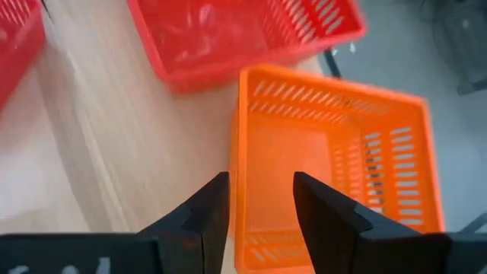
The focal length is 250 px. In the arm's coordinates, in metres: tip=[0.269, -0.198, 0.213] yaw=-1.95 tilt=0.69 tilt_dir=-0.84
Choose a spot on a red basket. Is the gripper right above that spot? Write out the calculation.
Red basket: at (286, 23)
Where the gripper would land: (219, 189)
Gap right in the picture ≈ 0.053 m
Gap up in the picture ≈ 0.144 m
Picture right, in the arm's axes = (cos(yaw), sin(yaw)) = (cos(-1.95), sin(-1.95)) = (-0.370, -0.929)
Picture up, in the arm's axes = (-sin(yaw), cos(yaw)) = (0.929, -0.370)
Move = gap right × picture right + gap up × picture up = 0.053 × (-0.370, -0.929) + 0.144 × (0.929, -0.370) = (0.114, -0.103) m
Goal = tip + move = (0.269, -0.198) + (0.114, -0.103) = (0.383, -0.301) m
Length of the move = √(0.114² + (-0.103)²) = 0.154 m
Lined up (within 0.02 m)? 0.154 ≥ 0.02, so no
